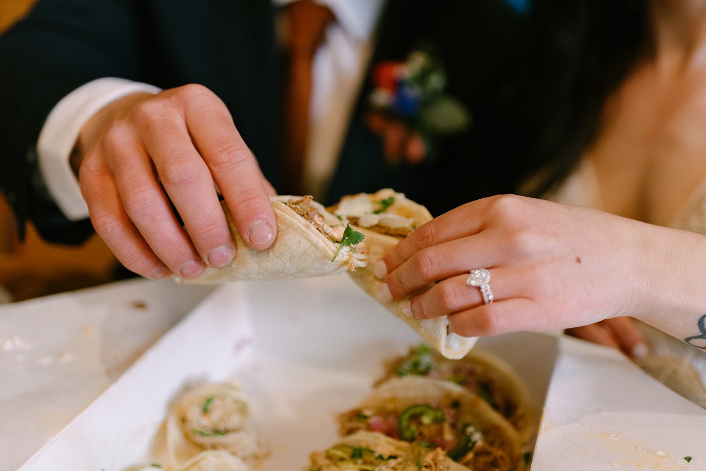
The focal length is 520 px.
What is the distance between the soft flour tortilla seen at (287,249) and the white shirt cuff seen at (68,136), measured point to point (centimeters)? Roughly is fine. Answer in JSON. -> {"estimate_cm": 18}
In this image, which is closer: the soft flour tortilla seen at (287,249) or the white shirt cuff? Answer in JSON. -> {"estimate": "soft flour tortilla"}
